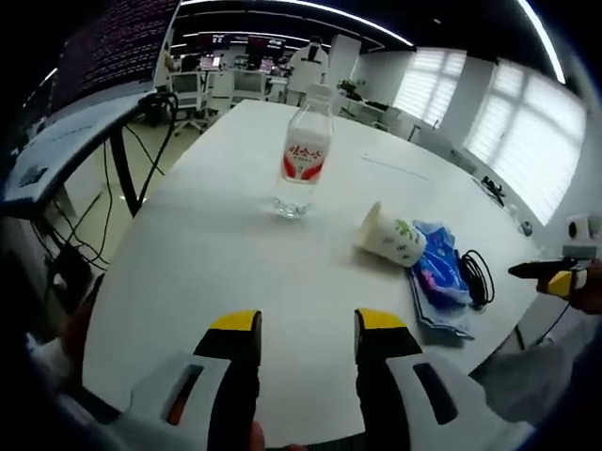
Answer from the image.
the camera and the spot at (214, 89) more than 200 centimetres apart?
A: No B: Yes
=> B
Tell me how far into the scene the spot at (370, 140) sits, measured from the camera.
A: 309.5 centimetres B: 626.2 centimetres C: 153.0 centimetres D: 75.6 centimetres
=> D
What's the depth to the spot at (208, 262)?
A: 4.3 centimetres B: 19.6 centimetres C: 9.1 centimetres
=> B
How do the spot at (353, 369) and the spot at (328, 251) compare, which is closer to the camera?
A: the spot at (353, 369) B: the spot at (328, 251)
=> A
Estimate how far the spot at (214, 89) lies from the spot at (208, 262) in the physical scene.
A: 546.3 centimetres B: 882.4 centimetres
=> A
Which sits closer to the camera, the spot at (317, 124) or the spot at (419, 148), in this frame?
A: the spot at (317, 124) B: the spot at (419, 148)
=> A
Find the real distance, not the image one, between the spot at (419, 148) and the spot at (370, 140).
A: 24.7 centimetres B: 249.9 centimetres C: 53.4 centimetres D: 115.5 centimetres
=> C
